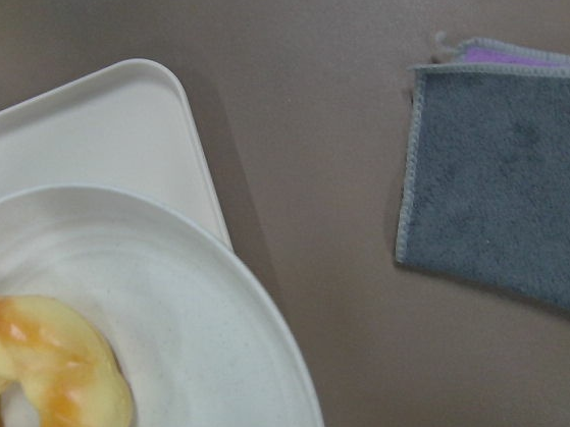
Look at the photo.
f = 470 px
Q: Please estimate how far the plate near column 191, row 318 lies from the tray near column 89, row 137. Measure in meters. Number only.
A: 0.160
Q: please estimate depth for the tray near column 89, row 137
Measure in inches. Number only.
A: 11.9
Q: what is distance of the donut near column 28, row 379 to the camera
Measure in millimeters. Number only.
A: 207
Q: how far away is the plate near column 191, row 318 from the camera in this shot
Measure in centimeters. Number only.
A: 20.6
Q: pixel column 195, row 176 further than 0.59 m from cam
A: No.
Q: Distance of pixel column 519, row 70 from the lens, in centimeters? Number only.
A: 24.9
